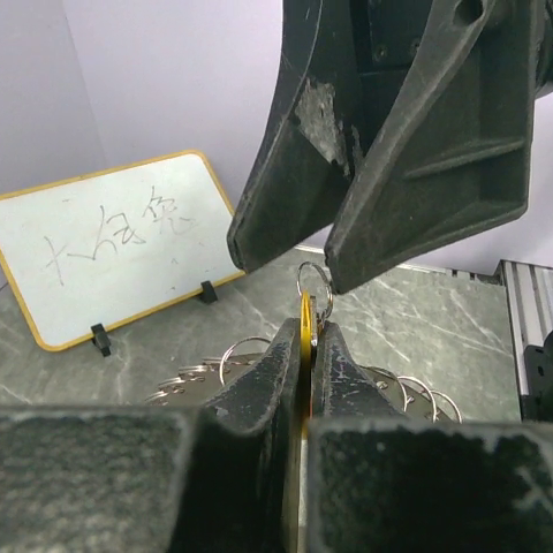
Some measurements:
I'd like the real length of the whiteboard, please. Roughly is fine.
Answer: 30cm
Hey, how wide's the whiteboard? Roughly is fine.
Answer: 21cm
Depth to the whiteboard, please. Roughly is fine.
Answer: 60cm
